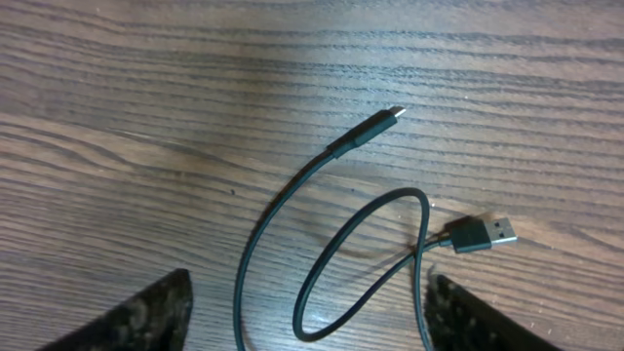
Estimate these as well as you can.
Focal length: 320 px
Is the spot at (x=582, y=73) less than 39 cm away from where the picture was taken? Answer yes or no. Yes
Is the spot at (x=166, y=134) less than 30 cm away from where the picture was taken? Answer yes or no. Yes
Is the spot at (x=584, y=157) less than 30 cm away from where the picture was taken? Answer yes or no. Yes
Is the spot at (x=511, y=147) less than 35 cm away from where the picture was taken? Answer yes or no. Yes
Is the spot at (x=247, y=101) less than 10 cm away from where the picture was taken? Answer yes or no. No
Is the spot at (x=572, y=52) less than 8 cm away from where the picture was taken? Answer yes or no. No
